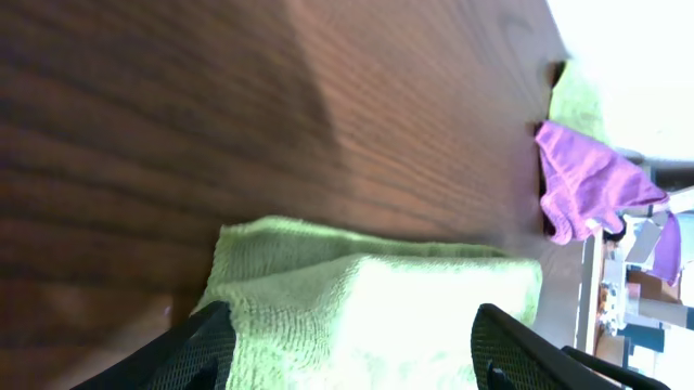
How far does the camera sit from pixel column 372, row 283 (centimetres)? Just the number. 15.1
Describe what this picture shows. Two dark gripper fingers are over a pale green cloth on a dark brown wood-look surface, with a purple cloth and some blurry clutter off to the right.
the depth at pixel column 385, row 190 (centimetres)? Just the number. 18.7
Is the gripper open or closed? The gripper is open, with a wide gap between its two fingers.
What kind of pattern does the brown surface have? It has dark and lighter streaks like wood grain.
What's the depth of the cloth seen at column 369, row 309 in this frame (centimetres)? Just the number. 15.2
